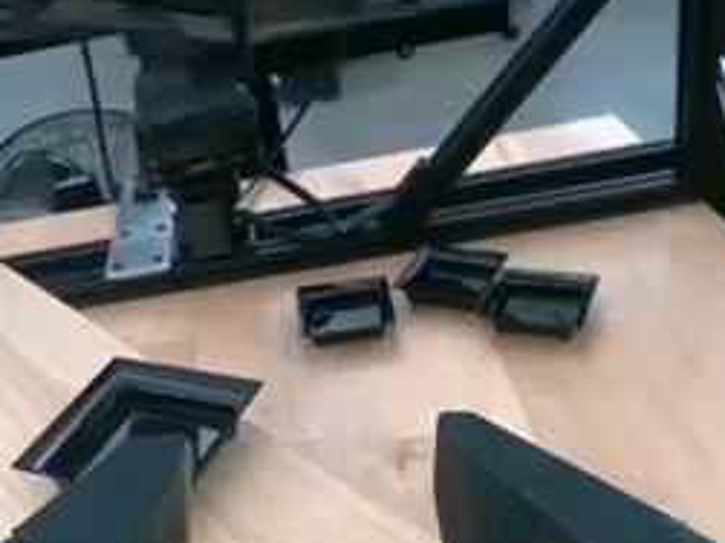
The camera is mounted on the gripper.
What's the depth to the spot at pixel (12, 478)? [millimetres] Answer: ~306 millimetres.
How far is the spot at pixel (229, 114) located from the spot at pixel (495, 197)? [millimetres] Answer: ~207 millimetres.
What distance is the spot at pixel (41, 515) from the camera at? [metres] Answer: ~0.076 metres.
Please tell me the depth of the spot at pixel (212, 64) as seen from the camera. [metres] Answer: ~0.647 metres.
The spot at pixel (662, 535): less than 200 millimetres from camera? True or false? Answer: True.
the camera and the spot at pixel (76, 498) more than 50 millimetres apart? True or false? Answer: True.
